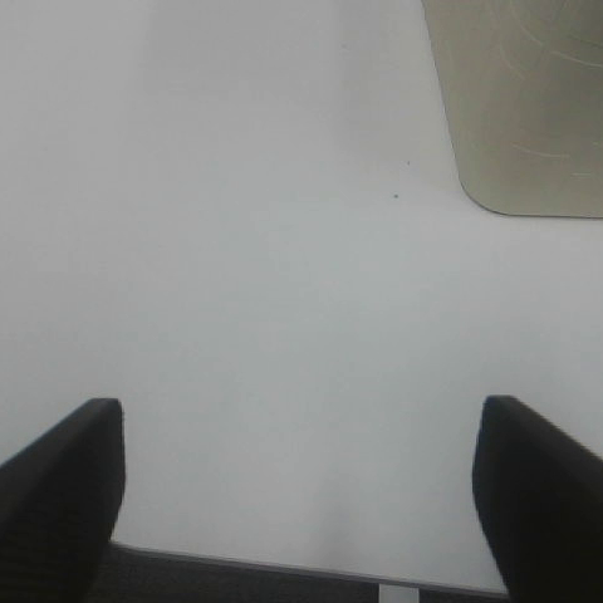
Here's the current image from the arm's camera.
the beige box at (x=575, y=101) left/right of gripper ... right
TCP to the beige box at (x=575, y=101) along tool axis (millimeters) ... 244
